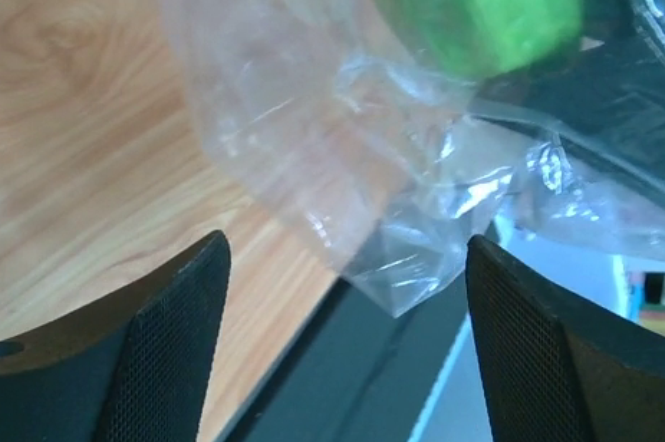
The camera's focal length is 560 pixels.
Query: To grab the zip-top bag at (310, 115), do I steer left or right?
A. left
B. right
Result: A
Query: What is the projected distance from the fingertips to the zip-top bag at (310, 115) along the approach direction?
A. 0.066 meters
B. 0.123 meters
C. 0.019 meters
D. 0.035 meters
Result: B
